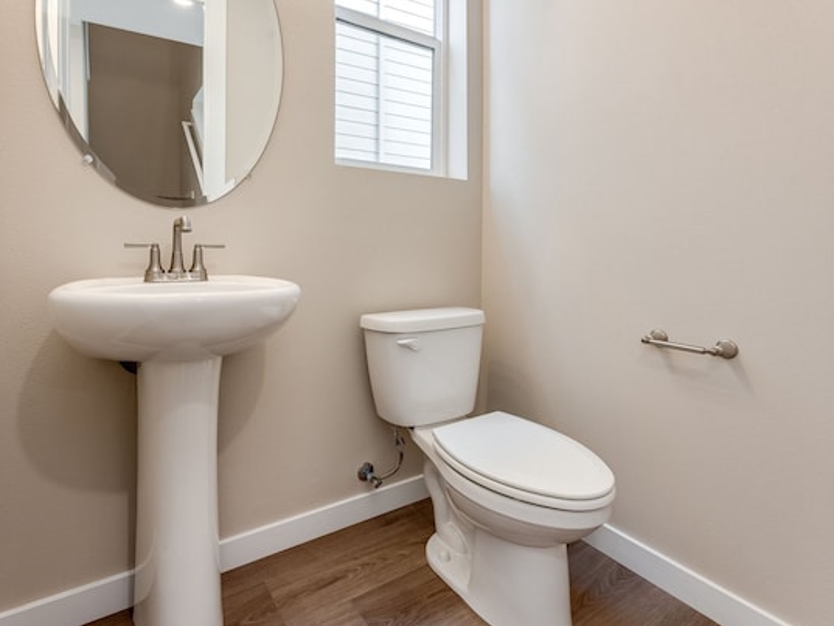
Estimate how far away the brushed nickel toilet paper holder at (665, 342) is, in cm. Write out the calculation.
Edges: (640, 338), (739, 351)
Physical size ~ 25.5 cm
Apparent size = sqrt((739 - 640)**2 + (351 - 338)**2) = 100 px
Focal length ~ 470 px
Distance = focal length * physical size / apparent size = 470 * 25.5 / 100 = 119.8 cm
